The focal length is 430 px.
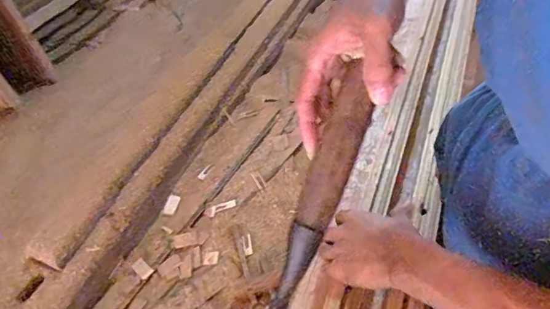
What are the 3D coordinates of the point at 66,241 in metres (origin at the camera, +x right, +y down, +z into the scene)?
(-0.585, 0.244, 1.209)

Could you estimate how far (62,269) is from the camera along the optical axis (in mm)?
1187

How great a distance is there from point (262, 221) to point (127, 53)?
723 millimetres

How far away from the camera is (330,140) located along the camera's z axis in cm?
34.2

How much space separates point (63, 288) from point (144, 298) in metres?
0.218

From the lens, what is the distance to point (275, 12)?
1.982m

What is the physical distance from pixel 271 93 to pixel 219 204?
0.609m

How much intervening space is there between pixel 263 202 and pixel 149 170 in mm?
387

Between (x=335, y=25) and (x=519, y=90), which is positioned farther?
(x=335, y=25)

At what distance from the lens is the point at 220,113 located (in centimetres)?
165.4

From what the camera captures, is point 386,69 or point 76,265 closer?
point 386,69

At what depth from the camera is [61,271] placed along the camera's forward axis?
1182mm

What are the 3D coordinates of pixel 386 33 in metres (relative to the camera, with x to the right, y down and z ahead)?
(0.082, -0.090, 0.320)

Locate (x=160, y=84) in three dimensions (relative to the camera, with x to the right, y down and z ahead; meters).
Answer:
(-0.415, -0.252, 1.561)

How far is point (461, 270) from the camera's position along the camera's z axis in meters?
0.353

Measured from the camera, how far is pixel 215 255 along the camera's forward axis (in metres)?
1.286

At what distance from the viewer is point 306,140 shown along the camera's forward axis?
0.362 metres

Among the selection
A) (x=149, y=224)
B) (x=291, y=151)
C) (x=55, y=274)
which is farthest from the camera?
(x=291, y=151)

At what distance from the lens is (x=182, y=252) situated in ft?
4.302

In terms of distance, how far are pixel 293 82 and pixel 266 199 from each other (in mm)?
677

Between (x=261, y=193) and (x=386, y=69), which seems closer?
(x=386, y=69)

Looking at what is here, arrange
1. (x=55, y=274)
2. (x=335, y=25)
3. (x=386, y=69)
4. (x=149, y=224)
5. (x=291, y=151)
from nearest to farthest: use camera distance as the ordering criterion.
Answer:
(x=386, y=69) < (x=55, y=274) < (x=149, y=224) < (x=291, y=151) < (x=335, y=25)

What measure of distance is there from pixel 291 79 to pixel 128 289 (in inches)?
43.86
